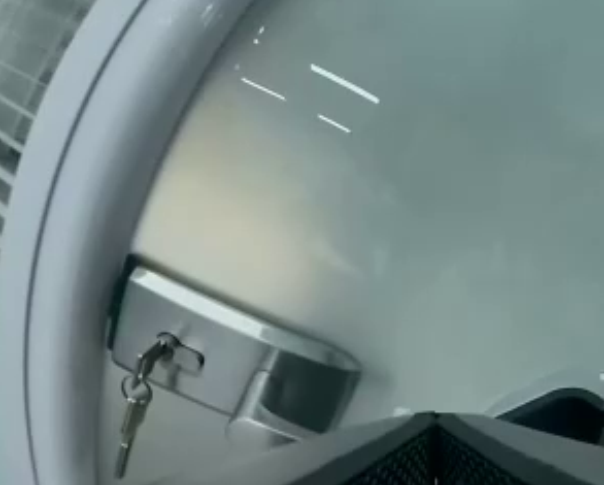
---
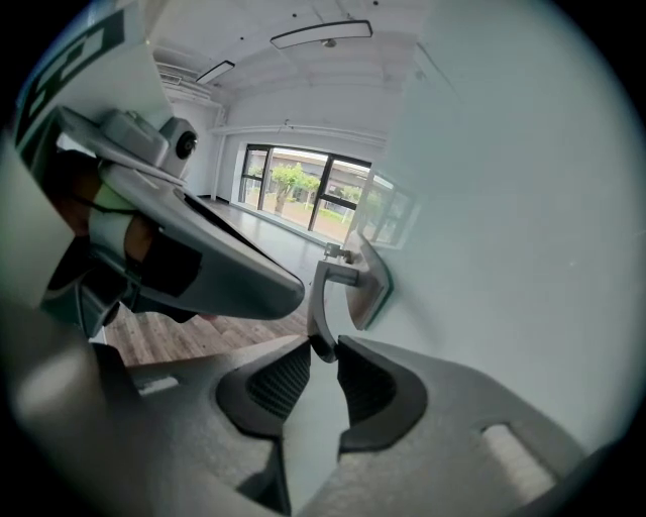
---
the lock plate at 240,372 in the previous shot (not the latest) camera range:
22 centimetres
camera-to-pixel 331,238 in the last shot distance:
315 centimetres
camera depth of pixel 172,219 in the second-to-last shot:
23 centimetres
